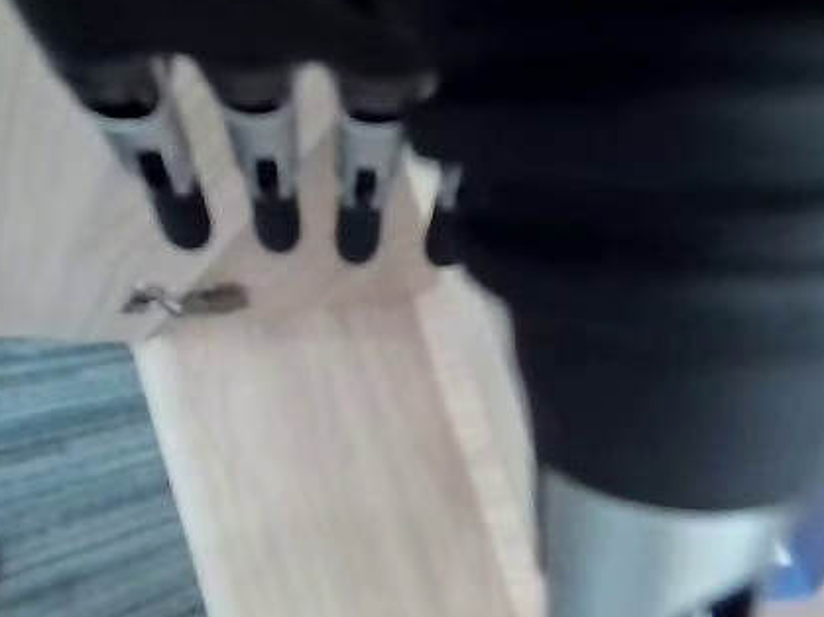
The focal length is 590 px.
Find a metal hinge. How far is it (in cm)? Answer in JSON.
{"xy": [227, 297], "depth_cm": 52.1}
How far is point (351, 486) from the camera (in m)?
0.671
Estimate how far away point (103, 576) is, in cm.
57.2
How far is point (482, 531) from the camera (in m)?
0.762
